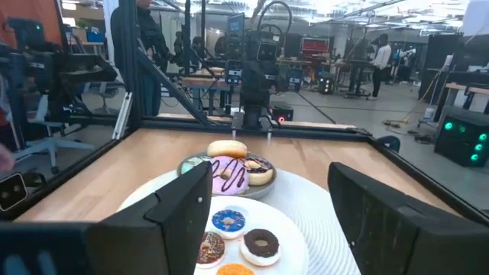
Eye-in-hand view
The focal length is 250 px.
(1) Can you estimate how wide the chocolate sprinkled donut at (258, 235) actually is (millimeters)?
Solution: 43 millimeters.
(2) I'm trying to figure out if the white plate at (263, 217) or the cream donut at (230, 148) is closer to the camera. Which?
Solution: The white plate.
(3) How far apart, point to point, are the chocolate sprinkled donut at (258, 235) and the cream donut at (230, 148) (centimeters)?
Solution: 21.1 centimeters.
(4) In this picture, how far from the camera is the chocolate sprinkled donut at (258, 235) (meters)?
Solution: 0.320 meters.
